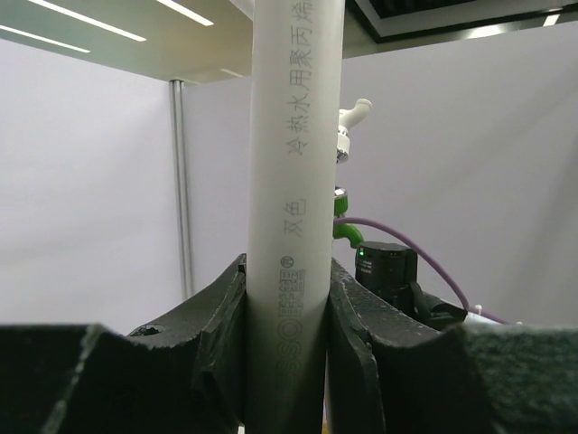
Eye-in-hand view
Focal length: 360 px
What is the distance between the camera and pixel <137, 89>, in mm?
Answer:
882 mm
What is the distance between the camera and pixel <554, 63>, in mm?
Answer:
612 mm
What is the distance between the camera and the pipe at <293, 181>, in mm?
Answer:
99 mm
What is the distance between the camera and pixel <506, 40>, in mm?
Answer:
639 mm
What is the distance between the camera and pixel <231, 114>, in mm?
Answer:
937 mm
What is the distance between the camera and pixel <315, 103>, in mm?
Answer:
99 mm
